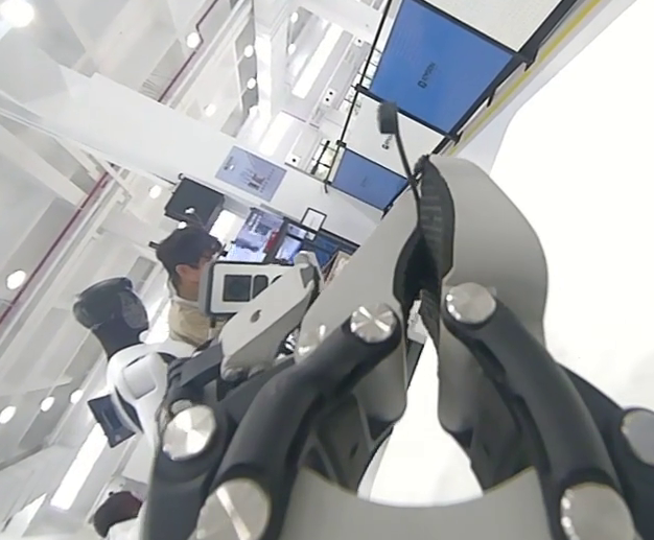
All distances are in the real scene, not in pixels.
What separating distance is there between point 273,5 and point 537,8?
4426 mm

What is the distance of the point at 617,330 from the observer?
0.871 feet

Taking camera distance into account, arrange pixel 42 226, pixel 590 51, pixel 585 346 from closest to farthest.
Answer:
1. pixel 585 346
2. pixel 590 51
3. pixel 42 226

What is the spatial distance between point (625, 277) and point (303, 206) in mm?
4897

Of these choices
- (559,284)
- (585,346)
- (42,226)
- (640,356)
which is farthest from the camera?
(42,226)

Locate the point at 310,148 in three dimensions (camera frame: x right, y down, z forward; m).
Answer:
(-0.128, -1.701, 6.401)

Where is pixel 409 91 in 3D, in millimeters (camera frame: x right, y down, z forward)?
(725, -1530, 3743)

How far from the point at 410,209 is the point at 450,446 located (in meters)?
0.37

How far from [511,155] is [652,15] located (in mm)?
259

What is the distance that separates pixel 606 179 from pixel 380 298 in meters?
0.33

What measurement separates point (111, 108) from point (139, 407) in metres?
3.94

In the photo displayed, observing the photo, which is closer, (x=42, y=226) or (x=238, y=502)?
(x=238, y=502)

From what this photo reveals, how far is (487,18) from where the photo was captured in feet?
8.79

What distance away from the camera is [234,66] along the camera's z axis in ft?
21.25

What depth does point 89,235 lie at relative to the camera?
611.4 centimetres

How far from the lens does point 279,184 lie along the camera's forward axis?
198.86 inches

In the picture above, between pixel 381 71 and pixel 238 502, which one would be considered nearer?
pixel 238 502

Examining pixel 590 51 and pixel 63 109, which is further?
pixel 63 109

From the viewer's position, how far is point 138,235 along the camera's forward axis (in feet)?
21.50

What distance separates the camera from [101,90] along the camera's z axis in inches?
184.22

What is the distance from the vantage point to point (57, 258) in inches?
238.55

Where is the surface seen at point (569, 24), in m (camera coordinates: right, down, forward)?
(1.393, -1.410, 2.281)

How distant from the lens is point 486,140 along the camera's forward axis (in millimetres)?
3121
